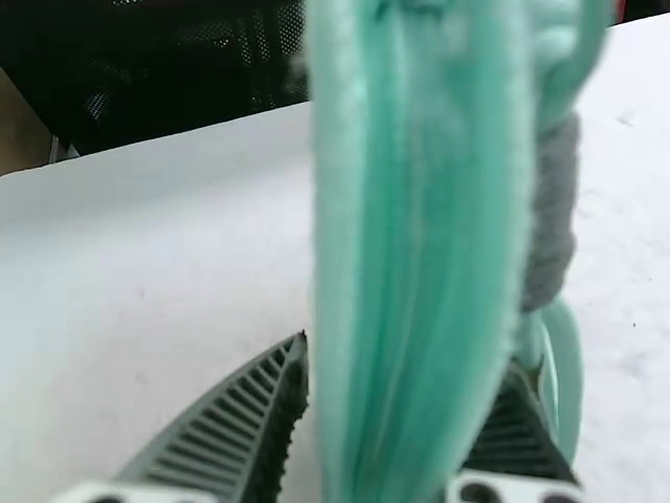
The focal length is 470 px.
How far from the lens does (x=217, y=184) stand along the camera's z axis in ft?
1.273

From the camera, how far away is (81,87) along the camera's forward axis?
51.4cm

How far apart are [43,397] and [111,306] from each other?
65 millimetres

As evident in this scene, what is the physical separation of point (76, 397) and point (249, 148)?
244 mm

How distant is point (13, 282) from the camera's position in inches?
12.98

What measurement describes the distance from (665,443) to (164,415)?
24.3 cm

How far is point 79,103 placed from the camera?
1.743 feet

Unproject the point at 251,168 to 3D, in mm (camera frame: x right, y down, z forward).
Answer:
(-71, -72, 400)

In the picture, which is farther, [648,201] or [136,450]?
[648,201]

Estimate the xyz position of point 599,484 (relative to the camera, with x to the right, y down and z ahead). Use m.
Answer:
(0.115, 0.101, 0.207)

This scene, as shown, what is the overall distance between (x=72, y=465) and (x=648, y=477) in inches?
10.60

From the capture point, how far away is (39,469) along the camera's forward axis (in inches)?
9.22

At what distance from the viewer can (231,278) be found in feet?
1.030

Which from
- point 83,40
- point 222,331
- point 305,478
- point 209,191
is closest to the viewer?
point 305,478

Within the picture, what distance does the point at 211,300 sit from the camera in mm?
302

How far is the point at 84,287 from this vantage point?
1.051 feet

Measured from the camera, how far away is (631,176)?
35.2 centimetres

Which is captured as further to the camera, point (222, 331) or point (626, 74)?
point (626, 74)

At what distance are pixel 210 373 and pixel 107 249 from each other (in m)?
0.143

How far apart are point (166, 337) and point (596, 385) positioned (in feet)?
0.778

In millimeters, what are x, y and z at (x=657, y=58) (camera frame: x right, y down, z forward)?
(326, -198, 477)

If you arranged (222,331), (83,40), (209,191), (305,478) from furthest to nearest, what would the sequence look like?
(83,40), (209,191), (222,331), (305,478)

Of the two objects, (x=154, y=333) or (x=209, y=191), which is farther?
(x=209, y=191)
